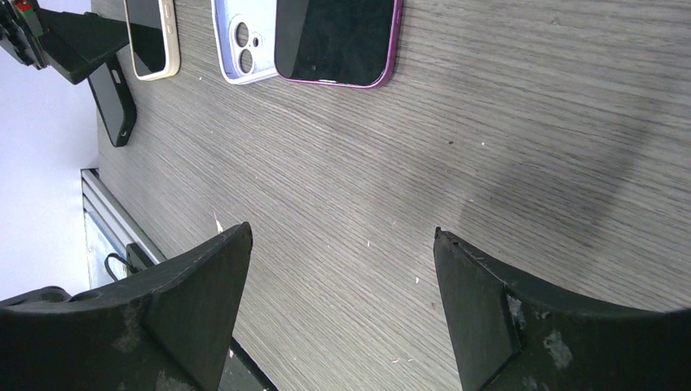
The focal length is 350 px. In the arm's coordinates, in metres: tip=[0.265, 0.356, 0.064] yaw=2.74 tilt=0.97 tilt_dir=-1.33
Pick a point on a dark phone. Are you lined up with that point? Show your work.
Dark phone: pixel (113, 99)
Where the gripper would land if lowered straight down: (403, 217)
Error right in the picture: about -0.368 m
Error up in the picture: about 0.083 m
Picture right, in the arm's axes = (cos(yaw), sin(yaw)) = (cos(2.74), sin(2.74)) = (-0.920, 0.391)
Picture up, in the arm's axes = (-sin(yaw), cos(yaw)) = (-0.391, -0.920)
Move = error right * picture right + error up * picture up = -0.368 * (-0.920, 0.391) + 0.083 * (-0.391, -0.920) = (0.306, -0.220) m
Goal = tip + move = (0.265, 0.356) + (0.306, -0.220) = (0.571, 0.136) m
Distance to move = sqrt(0.306^2 + (-0.220)^2) = 0.377 m
Lined up (within 0.02 m)? 0.377 >= 0.02, so no
